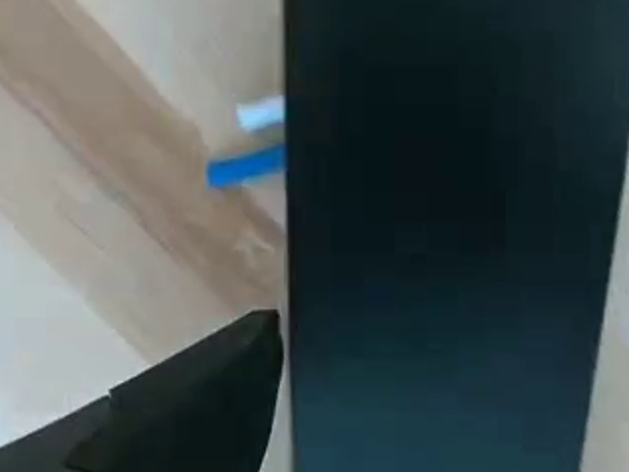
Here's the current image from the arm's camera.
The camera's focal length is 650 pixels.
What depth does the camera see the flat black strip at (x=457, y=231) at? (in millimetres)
133
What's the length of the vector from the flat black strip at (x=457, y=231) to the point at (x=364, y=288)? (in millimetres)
23
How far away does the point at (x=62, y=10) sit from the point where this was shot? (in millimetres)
142
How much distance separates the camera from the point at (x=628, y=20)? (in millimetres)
118
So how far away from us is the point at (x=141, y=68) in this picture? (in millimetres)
142
